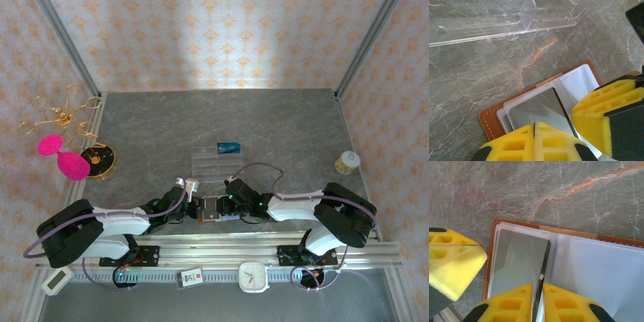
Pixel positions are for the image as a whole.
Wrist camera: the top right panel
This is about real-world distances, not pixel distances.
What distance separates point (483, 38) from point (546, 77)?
0.074 metres

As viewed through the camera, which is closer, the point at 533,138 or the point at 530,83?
the point at 533,138

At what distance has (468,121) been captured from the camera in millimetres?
98

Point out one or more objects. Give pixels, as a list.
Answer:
- clear tray (496, 20)

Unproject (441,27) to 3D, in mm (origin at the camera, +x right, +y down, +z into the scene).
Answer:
(-76, -43, 107)

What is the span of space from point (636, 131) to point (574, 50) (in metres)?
0.126

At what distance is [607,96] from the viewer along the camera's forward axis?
0.119 m

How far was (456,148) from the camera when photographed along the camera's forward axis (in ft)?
0.295

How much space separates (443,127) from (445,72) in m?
0.040

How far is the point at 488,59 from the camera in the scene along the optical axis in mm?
120

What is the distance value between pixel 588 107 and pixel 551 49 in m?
0.081

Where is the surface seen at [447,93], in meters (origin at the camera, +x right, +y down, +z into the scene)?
(-0.065, 0.009, 0.097)

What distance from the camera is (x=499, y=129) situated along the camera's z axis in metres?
0.106

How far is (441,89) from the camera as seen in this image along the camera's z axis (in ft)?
0.313

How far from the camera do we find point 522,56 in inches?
5.49

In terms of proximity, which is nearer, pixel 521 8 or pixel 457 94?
pixel 457 94

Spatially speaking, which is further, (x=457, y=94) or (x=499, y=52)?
(x=499, y=52)

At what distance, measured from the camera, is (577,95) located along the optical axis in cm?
15.7
